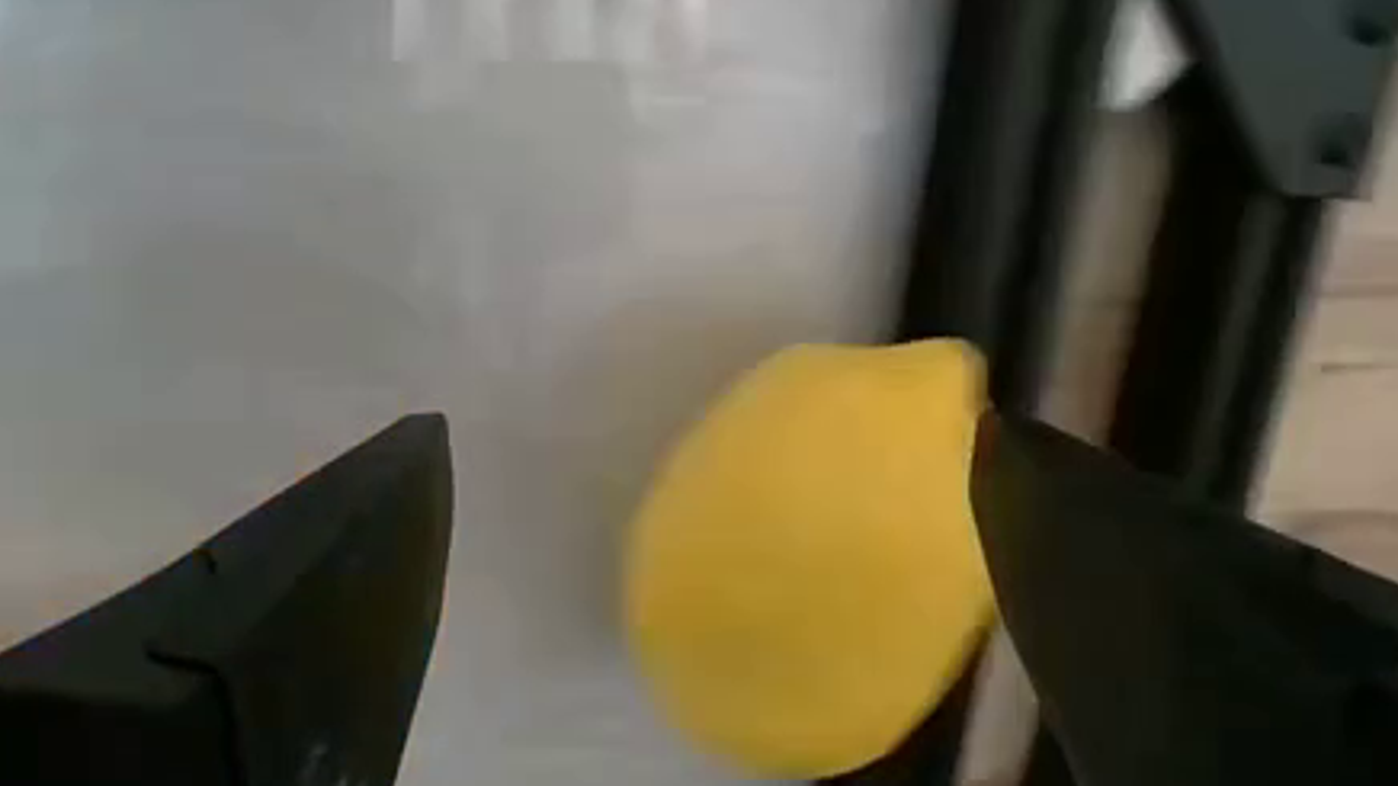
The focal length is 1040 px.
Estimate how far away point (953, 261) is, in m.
0.165
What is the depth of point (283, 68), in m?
0.135
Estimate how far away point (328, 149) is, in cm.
14.0
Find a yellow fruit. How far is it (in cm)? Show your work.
Location: (806, 579)
Opposite edges: (798, 346), (816, 773)
Span in pixels = sqrt((816 - 798)^2 + (773 - 346)^2) = 427 px
Actual span: about 6.3 cm
Distance from the camera = focal length * actual span / span in pixels = 1040 * 6.3 / 427 = 15.3 cm
